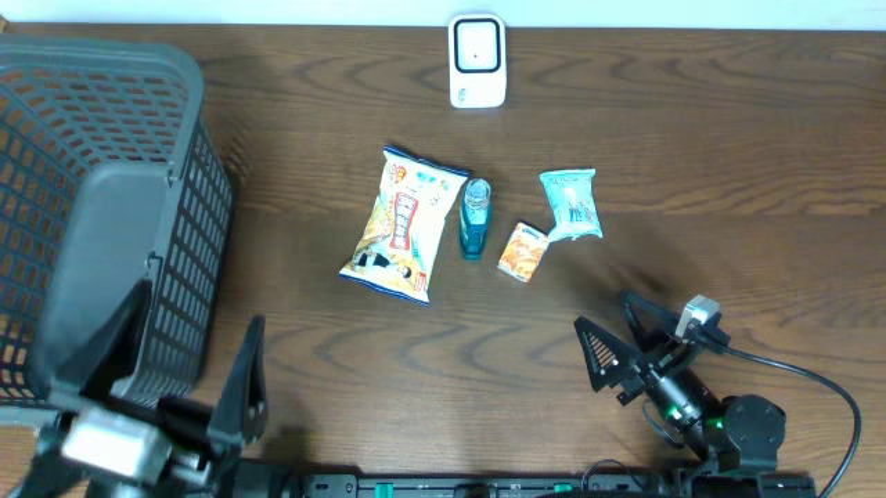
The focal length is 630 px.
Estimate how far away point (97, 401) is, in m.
0.381
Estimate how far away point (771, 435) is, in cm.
58.4
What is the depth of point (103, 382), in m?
0.403
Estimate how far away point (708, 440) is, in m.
0.632
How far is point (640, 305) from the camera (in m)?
0.753
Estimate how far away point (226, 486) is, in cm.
68.6
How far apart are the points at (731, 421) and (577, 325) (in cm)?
17.9
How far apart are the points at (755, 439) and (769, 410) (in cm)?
3.2
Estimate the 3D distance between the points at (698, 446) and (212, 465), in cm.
50.2
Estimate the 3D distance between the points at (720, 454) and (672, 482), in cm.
10.7
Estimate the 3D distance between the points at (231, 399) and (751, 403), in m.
0.471
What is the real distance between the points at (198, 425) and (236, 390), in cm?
5.7
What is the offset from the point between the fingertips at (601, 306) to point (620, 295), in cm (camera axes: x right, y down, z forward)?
3.2, -1.0, 3.3
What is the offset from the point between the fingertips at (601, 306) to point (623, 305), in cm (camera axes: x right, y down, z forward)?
3.5, 0.1, 3.4
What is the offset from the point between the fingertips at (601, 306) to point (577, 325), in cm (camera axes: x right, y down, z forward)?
-3.5, 1.8, -3.5
